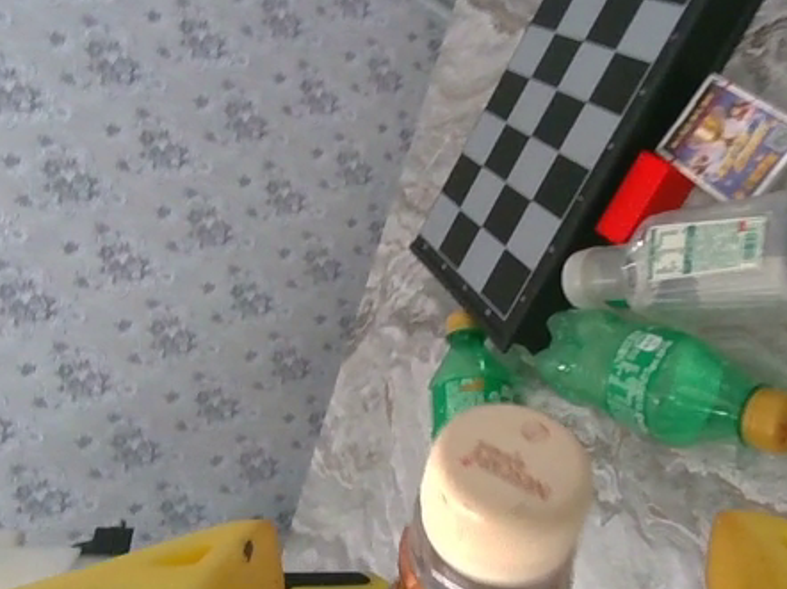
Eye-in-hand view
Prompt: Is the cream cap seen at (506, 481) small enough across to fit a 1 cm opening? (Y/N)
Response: N

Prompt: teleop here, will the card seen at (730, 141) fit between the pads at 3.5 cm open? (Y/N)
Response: N

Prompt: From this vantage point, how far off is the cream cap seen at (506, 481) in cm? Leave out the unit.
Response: 12.5

